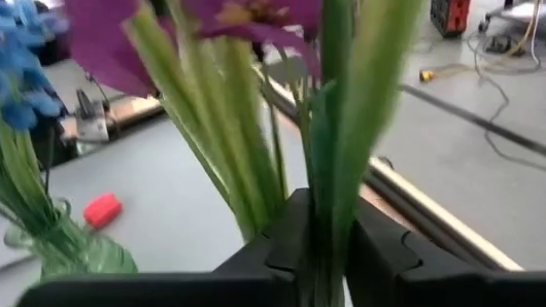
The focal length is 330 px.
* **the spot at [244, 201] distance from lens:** 0.11 m
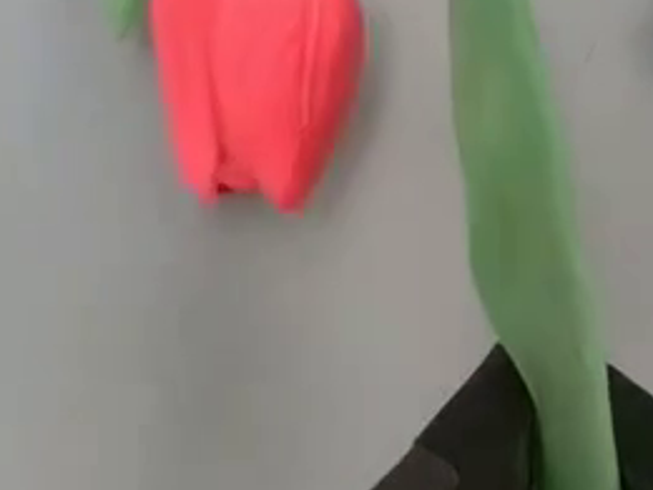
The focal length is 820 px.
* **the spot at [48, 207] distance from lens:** 0.16 m
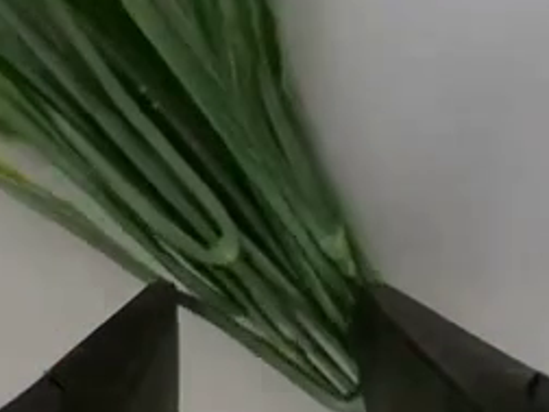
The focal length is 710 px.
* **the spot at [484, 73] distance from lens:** 0.10 m
